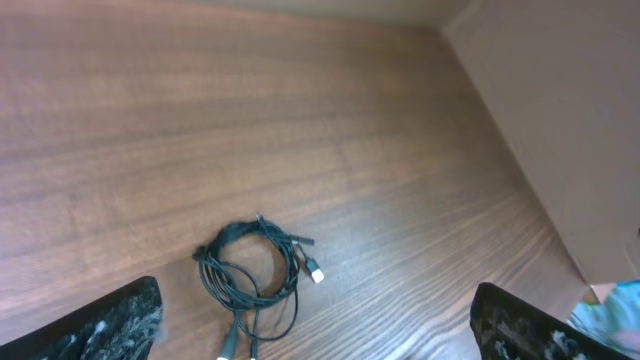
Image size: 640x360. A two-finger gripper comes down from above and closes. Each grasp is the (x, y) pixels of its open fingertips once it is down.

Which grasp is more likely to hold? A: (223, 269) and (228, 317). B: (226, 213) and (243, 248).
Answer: B

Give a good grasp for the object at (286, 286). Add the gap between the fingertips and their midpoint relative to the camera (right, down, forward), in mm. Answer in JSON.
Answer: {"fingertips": [[219, 330], [239, 262]], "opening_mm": 77, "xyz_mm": [-104, 130, 369]}

